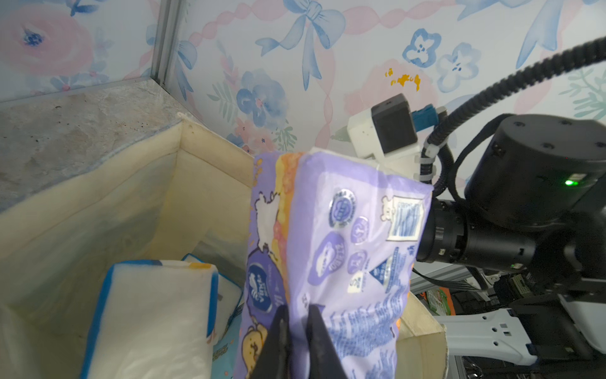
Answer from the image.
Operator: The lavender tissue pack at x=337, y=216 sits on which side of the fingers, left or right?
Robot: Right, judging by the image.
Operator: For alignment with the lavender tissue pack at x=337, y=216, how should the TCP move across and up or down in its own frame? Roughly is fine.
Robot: The gripper should go 0.02 m right and 0.04 m up.
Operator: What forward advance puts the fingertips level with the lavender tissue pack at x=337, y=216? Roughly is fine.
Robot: Approximately 0.01 m.
